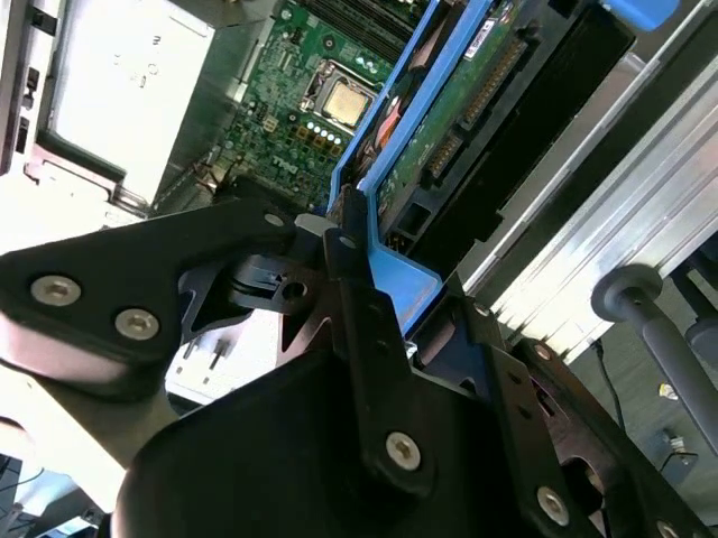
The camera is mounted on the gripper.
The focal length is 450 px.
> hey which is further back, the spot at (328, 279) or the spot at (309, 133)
The spot at (309, 133).
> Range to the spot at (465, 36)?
Approx. 13.7 centimetres.
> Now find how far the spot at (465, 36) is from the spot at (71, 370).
Approx. 13.5 centimetres.
